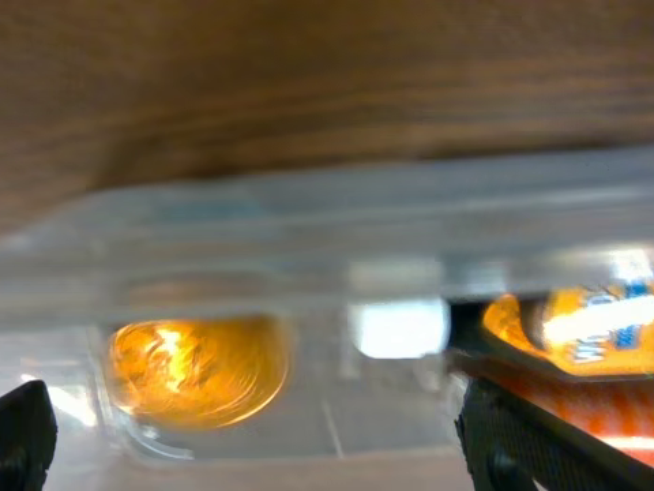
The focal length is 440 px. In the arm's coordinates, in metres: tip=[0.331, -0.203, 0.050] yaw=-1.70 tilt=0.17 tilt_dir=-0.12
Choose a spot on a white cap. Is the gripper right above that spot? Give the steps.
White cap: at (401, 328)
Where the gripper would land: (260, 295)
Offset right in the image ≈ 0.040 m
Offset up in the image ≈ 0.003 m
Image right, in the arm's axes = (cos(yaw), sin(yaw)) = (cos(-1.70), sin(-1.70)) = (-0.129, -0.992)
Image up, in the arm's axes = (-sin(yaw), cos(yaw)) = (0.992, -0.129)
Move = offset right × image right + offset up × image up = 0.040 × (-0.129, -0.992) + 0.003 × (0.992, -0.129) = (-0.002, -0.040) m
Target = tip + move = (0.331, -0.203) + (-0.002, -0.040) = (0.329, -0.243) m
Length of the move = √((-0.002)² + (-0.040)²) = 0.040 m
Lined up (within 0.02 m)? 0.040 ≥ 0.02, so no
